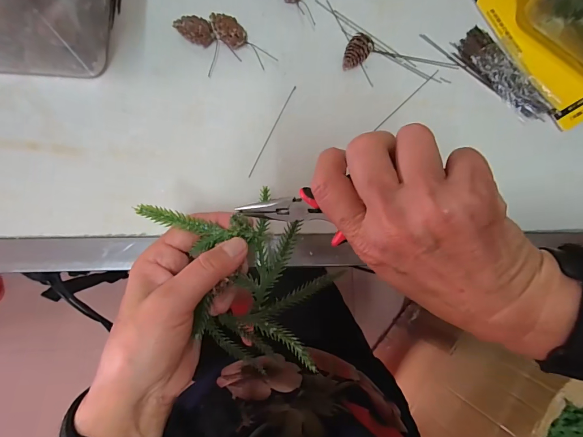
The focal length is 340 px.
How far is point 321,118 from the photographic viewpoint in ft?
1.079

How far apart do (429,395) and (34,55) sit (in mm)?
889

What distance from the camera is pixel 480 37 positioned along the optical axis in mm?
351

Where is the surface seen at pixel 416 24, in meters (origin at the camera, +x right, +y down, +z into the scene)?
(0.129, -0.200, 0.353)

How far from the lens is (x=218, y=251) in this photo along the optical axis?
0.215 m

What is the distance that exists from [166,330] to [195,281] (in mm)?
32

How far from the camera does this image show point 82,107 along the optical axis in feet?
1.016

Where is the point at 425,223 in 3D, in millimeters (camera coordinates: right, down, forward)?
(64, 2, 164)

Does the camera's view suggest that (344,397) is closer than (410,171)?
No

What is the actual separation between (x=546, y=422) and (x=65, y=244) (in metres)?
0.782

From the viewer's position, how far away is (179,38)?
1.068 feet

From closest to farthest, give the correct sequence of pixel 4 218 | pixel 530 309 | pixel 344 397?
pixel 530 309 < pixel 4 218 < pixel 344 397

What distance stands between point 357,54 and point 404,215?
221 millimetres

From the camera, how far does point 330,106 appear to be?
0.331m

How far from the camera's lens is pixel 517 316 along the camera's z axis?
0.530ft

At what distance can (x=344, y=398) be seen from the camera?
34.0 centimetres

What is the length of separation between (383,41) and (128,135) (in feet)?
0.872

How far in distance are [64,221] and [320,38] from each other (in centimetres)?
29.3

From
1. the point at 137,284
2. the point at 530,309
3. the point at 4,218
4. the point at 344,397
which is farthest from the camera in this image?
the point at 344,397

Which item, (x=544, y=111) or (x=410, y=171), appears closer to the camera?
(x=410, y=171)

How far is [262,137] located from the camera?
0.324m

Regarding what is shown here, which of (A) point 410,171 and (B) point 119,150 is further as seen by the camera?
(B) point 119,150

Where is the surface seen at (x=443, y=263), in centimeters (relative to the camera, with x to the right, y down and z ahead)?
(7.5, 2.2, 16.8)
